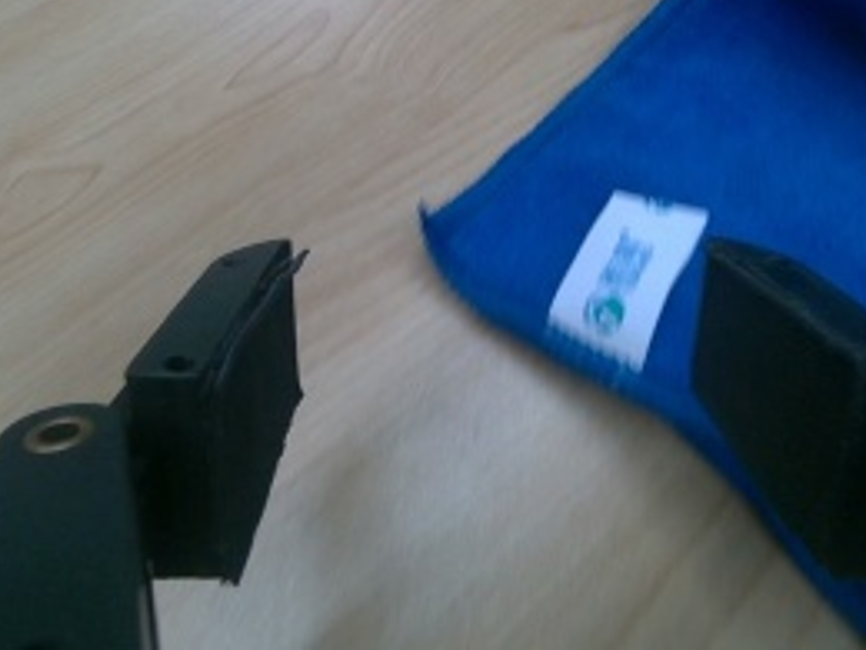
### To push the blue cloth at 857,95 off the farther of the photo's left and right edges, which side of it do I poke, left or right?
right

### If the image were mistakenly rotated a full 360 degrees, which side of centre would the blue cloth at 857,95 land on, right or left?
right

